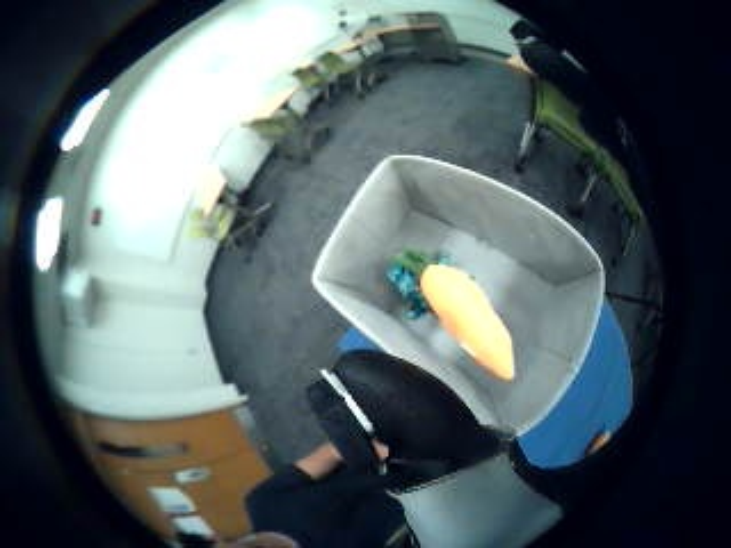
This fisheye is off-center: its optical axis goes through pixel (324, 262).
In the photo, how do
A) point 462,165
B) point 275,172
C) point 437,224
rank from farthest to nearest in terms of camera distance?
point 275,172 > point 462,165 > point 437,224

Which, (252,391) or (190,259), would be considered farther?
(190,259)

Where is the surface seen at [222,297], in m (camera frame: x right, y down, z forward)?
(-1.526, 0.535, 2.390)

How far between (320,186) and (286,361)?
172.5 centimetres

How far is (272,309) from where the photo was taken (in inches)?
67.03

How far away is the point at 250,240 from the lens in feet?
7.31

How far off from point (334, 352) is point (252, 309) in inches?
44.65

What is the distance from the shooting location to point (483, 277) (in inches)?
9.77

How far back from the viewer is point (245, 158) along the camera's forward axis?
2295 millimetres

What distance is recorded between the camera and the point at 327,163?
1.71m

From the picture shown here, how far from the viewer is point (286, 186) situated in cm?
202.3

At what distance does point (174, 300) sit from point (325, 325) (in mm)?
2808

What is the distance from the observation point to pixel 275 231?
1939 millimetres

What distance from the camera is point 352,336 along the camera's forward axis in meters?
0.40

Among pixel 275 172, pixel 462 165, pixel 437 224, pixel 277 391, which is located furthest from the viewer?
pixel 275 172

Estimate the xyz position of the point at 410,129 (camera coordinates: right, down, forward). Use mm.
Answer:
(767, -1208, 1255)

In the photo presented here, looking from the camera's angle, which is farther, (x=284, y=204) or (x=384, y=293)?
(x=284, y=204)

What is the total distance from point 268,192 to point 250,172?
26.18 inches

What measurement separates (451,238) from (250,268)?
7.013ft

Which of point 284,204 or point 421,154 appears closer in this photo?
point 421,154

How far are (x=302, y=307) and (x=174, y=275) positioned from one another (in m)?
2.69

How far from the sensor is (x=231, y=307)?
2.18 meters

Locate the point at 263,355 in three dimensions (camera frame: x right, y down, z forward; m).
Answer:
(-0.637, 0.972, 1.657)
